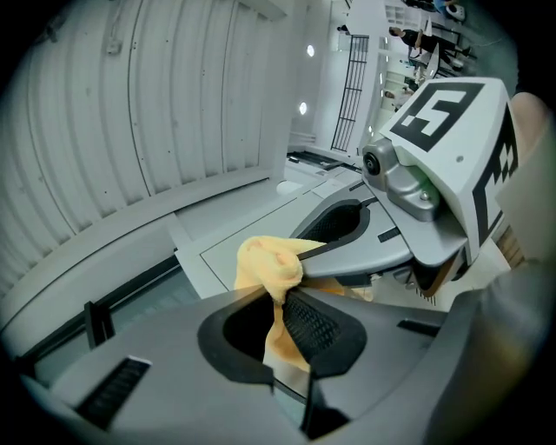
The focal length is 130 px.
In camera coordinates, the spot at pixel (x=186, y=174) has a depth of 101.2 centimeters.
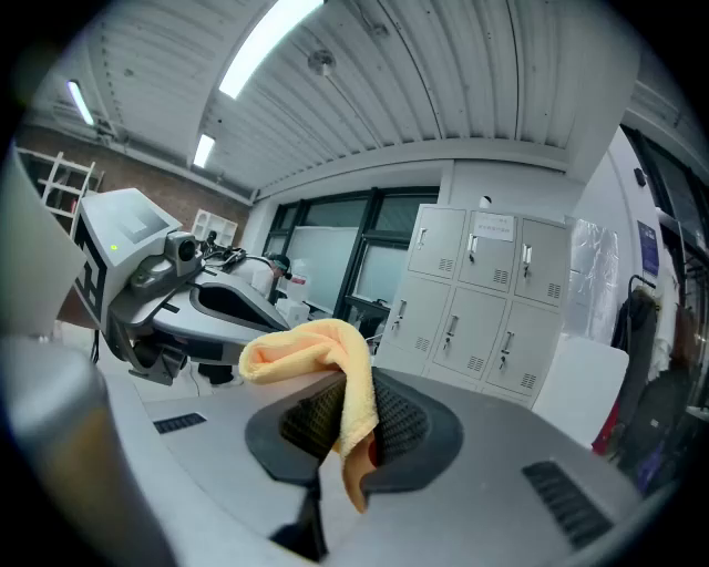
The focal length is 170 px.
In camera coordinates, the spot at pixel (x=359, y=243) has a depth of 214.8 centimeters.
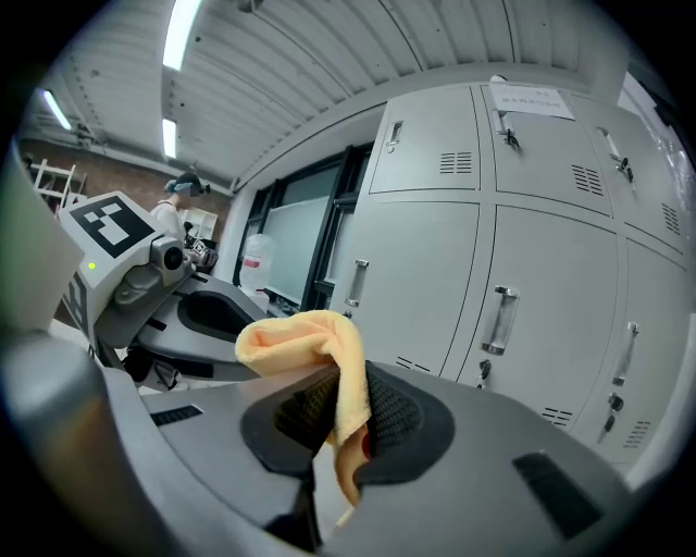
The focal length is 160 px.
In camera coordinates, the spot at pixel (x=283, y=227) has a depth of 228.2 centimeters.
